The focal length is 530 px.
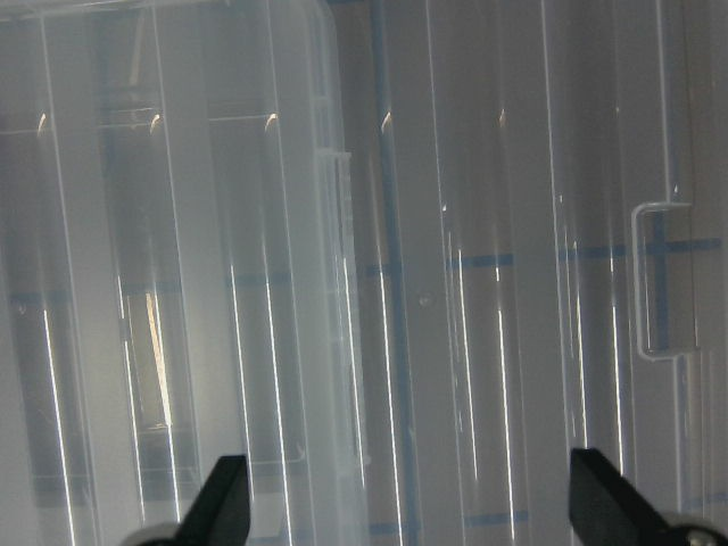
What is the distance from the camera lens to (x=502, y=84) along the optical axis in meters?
0.46

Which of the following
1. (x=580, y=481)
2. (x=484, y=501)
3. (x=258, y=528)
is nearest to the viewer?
(x=580, y=481)

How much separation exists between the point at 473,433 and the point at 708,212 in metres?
0.29

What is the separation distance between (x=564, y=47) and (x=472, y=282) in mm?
221

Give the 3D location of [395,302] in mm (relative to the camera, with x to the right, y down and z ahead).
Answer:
(26, 26, 473)

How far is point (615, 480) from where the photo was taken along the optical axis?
0.411ft

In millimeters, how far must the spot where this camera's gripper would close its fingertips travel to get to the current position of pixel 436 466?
350

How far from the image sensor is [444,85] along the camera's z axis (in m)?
0.46

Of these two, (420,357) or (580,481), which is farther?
(420,357)

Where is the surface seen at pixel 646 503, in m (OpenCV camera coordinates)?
(0.061, 0.050, 0.115)

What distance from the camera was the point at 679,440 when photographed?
49.0 cm

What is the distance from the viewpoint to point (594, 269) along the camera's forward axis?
47.6 cm

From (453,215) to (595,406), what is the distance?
0.22 meters

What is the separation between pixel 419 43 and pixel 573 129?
155 millimetres

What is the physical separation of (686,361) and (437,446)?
24.2cm

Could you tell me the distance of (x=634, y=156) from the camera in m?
0.47

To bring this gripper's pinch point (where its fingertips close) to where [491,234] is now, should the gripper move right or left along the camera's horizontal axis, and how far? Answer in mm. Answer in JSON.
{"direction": "right", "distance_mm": 100}

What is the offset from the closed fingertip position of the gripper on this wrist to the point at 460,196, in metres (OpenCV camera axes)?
(0.071, -0.126, 0.308)

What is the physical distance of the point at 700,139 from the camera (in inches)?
18.54

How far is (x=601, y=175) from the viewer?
1.545 ft

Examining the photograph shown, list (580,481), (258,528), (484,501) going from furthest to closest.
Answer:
(484,501), (258,528), (580,481)

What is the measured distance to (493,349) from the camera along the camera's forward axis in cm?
47.9

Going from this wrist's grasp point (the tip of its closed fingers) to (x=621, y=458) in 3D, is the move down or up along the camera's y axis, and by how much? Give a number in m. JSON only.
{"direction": "down", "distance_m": 0.115}

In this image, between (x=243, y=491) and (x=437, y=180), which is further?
(x=437, y=180)

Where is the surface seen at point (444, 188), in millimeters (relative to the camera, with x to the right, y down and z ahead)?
(69, -75, 468)

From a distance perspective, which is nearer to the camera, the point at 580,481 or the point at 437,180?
the point at 580,481

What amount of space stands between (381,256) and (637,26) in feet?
0.99
